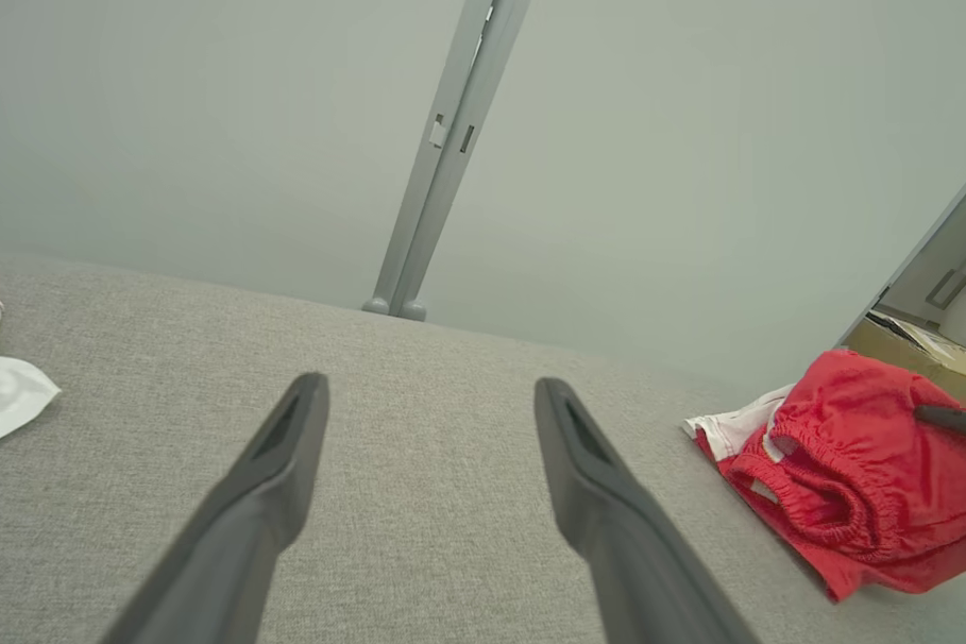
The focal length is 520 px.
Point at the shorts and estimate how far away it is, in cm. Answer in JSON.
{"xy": [862, 488], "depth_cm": 29.9}
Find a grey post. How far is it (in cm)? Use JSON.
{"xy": [425, 161], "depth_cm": 61.0}
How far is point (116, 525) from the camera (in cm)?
18.4
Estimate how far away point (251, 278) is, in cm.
62.8
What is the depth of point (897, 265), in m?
0.838
